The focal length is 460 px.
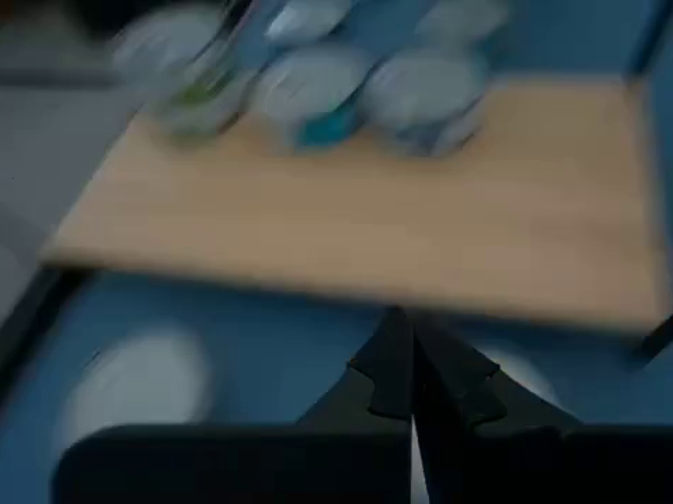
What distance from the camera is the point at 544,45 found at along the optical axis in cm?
42.1

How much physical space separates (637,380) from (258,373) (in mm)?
233

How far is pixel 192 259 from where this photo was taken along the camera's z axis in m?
0.310

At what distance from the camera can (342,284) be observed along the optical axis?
277mm

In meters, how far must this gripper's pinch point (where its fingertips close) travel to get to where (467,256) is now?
0.172

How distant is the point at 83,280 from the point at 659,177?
0.452 meters

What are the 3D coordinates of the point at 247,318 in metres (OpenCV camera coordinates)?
(-0.062, 0.047, 0.326)

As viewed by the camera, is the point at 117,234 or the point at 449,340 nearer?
the point at 449,340

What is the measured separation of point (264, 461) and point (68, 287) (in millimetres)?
389

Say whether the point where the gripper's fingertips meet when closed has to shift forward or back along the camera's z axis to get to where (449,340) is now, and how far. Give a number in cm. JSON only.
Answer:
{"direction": "back", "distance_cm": 2.3}

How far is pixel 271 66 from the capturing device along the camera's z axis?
14.17 inches

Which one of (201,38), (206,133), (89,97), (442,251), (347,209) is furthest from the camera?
(89,97)

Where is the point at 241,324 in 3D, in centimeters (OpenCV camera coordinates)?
(-6.6, 5.1, 32.5)

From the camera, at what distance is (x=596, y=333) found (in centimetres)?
26.8

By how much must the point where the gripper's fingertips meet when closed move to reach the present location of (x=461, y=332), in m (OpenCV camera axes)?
(0.062, 0.032, 0.181)

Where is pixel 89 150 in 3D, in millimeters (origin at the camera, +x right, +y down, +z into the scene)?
(-960, -395, 1851)

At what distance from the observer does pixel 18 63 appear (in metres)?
2.317

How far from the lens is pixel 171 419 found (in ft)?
0.866

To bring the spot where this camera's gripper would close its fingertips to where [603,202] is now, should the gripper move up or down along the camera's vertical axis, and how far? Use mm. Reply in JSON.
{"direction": "up", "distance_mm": 51}

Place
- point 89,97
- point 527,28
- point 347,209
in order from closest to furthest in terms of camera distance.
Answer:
point 347,209, point 527,28, point 89,97

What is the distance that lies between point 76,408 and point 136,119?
0.792 ft

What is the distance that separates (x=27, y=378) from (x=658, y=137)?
50.5cm

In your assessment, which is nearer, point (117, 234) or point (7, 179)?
point (117, 234)

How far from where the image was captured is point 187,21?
0.355m

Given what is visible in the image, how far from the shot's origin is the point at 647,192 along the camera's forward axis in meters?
0.267

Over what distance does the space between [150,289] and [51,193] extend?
1.673 meters
